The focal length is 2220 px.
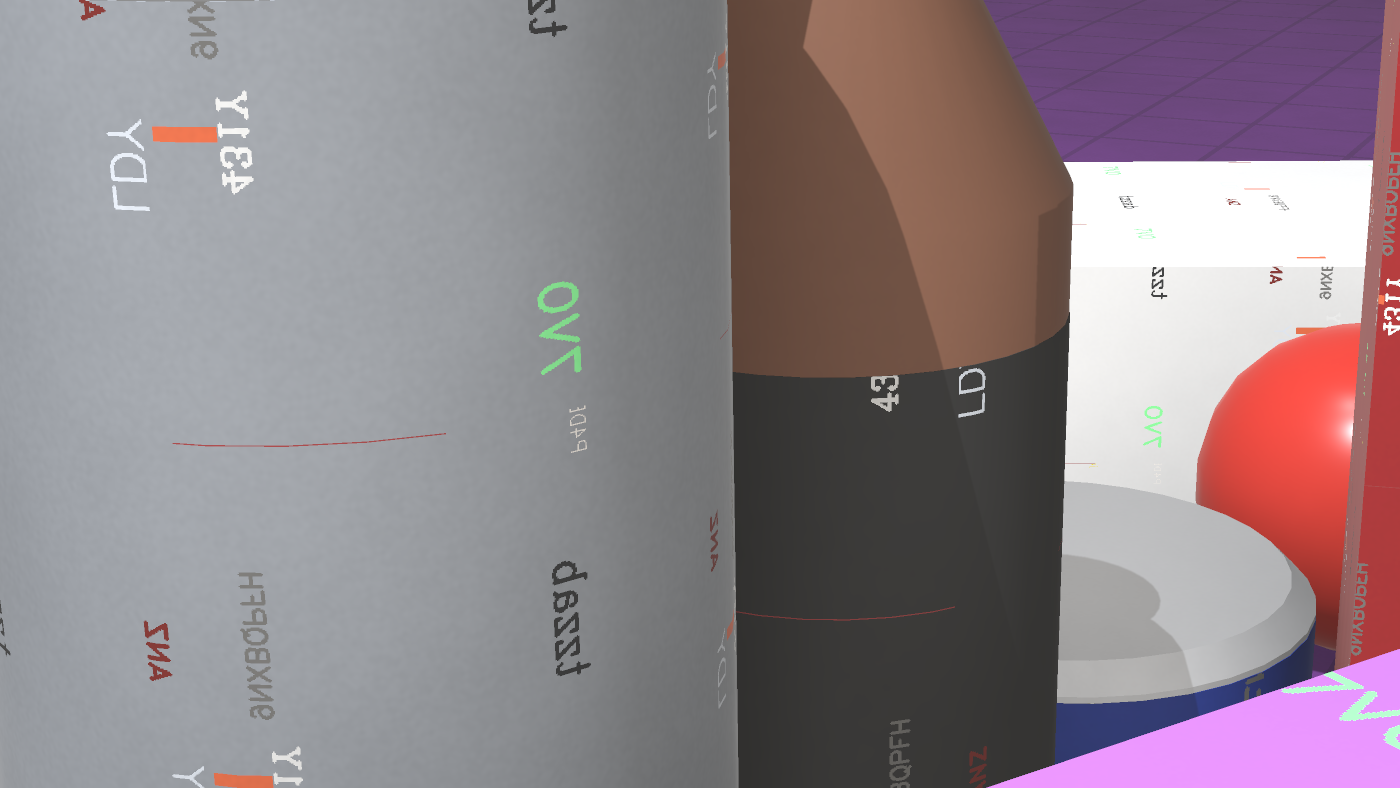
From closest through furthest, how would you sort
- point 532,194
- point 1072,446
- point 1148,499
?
point 532,194 < point 1148,499 < point 1072,446

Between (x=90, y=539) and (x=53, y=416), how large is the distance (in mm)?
11

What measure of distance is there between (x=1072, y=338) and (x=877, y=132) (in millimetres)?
213

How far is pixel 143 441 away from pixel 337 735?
0.100 ft

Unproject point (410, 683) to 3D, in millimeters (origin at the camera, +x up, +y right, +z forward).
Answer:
(-25, -25, 192)

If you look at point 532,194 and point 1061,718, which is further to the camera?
point 1061,718

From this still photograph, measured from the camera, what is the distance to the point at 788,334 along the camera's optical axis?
0.25 metres

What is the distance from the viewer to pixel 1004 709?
10.74 inches

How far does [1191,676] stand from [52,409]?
0.628 feet

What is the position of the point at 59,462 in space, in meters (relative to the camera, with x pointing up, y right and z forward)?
(-0.006, -0.055, 0.190)

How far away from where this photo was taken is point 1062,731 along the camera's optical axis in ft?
1.06

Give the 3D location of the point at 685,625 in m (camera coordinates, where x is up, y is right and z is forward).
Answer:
(-0.022, -0.001, 0.210)

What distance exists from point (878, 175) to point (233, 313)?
9.1 centimetres

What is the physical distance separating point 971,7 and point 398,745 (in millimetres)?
116

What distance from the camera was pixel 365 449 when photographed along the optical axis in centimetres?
18.5

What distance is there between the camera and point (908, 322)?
0.25 meters

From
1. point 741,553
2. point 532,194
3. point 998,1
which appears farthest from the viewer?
point 998,1

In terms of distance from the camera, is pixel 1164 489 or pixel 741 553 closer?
pixel 741 553

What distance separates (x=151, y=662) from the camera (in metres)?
0.19

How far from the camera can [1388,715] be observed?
0.24 meters

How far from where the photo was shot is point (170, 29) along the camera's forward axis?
0.570ft

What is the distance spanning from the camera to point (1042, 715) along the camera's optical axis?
11.07 inches

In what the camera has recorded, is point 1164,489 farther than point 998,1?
No
